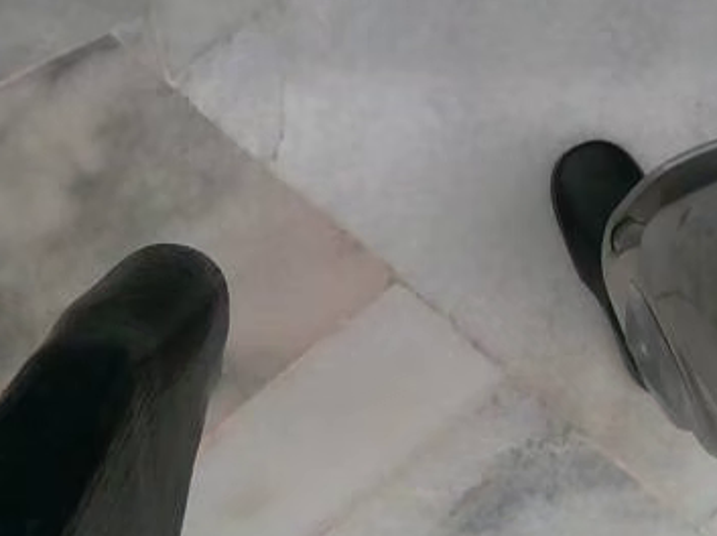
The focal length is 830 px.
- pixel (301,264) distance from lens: 24.2 inches
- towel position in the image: can't see any towel
